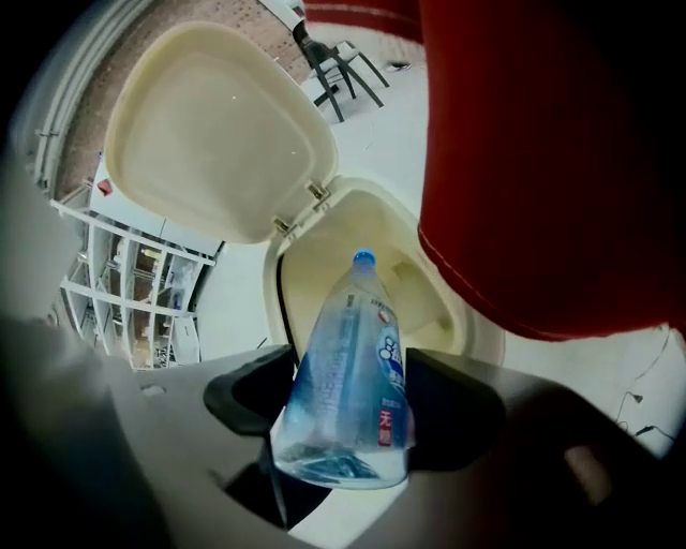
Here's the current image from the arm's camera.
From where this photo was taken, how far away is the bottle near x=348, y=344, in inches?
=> About 3 in.
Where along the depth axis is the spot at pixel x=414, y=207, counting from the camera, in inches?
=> About 22 in.
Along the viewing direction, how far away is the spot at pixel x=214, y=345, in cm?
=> About 119 cm.
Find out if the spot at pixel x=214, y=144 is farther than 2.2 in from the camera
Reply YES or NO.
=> YES.
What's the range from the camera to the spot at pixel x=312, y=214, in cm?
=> About 21 cm.
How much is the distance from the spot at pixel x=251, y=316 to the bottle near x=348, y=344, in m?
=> About 1.10 m.
